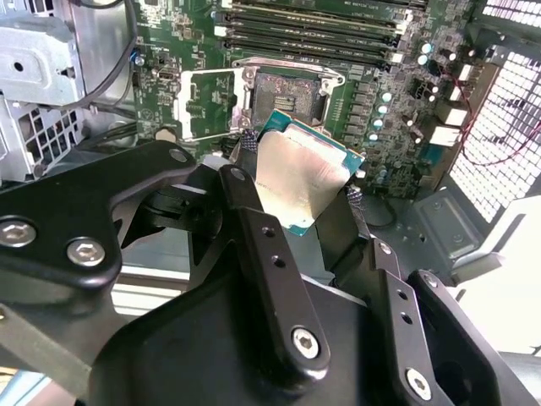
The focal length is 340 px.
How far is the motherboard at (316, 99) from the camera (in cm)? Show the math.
Physical span ≈ 29.8 cm
Edges: (135, 99), (458, 99)
Span in pixels = 458 − 135 = 323 px
Distance = focal length × physical span ÷ span in pixels = 340 × 29.8 ÷ 323 = 31.4 cm
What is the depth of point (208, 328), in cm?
6.3
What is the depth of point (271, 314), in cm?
6.4
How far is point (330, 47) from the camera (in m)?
0.288
